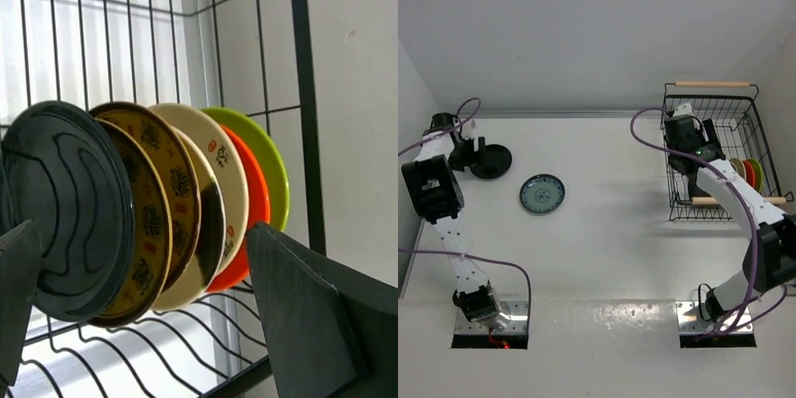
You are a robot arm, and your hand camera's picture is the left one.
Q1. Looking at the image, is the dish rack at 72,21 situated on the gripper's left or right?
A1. left

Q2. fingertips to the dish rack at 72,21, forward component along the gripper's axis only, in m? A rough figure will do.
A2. approx. 0.27 metres

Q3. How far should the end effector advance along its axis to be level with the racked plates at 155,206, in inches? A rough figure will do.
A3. approx. 3 inches

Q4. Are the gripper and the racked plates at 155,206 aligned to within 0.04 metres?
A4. no

